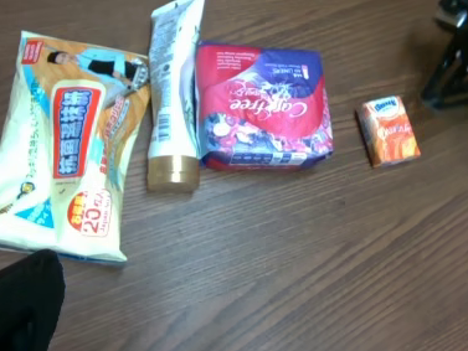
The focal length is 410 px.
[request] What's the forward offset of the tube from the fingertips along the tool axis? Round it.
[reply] roughly 24 centimetres
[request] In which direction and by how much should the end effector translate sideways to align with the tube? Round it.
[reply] left: 8 centimetres
